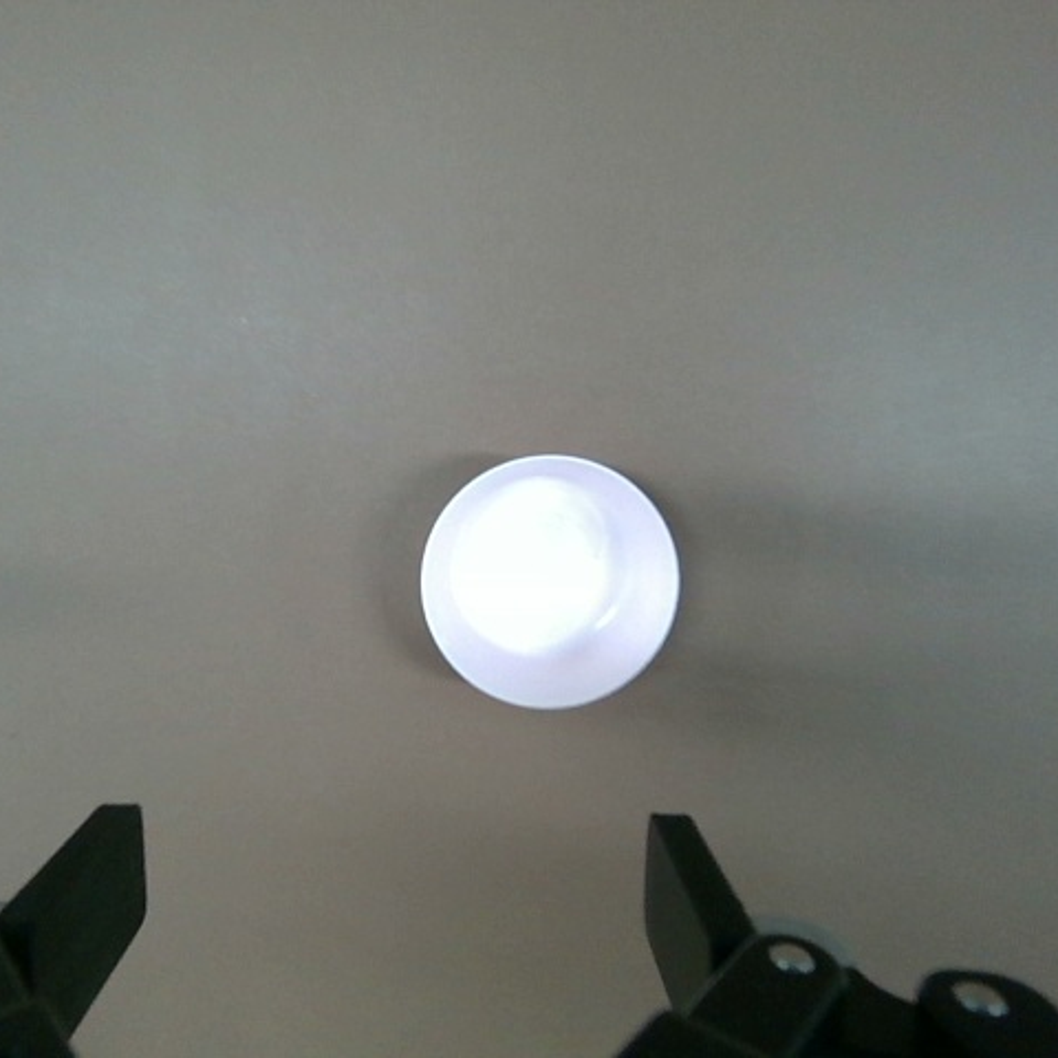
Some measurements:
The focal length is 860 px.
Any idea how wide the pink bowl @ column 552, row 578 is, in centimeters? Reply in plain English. The real width of the pink bowl @ column 552, row 578 is roughly 12.8 centimeters.
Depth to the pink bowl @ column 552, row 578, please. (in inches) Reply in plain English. Looking through the camera, the pink bowl @ column 552, row 578 is about 17.1 inches away.
